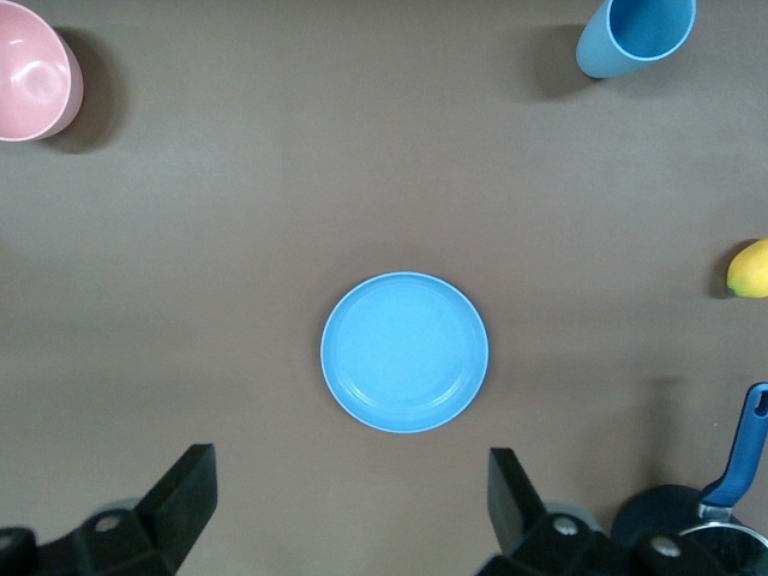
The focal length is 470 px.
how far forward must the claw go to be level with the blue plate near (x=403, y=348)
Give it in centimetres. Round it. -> Roughly 40 cm
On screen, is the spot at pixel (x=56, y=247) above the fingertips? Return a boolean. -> True
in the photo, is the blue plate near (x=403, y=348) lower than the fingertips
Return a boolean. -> False
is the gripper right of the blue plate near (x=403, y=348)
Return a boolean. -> False
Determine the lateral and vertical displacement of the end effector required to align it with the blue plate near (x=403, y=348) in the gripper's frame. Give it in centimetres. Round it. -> 3 cm right, then 6 cm down
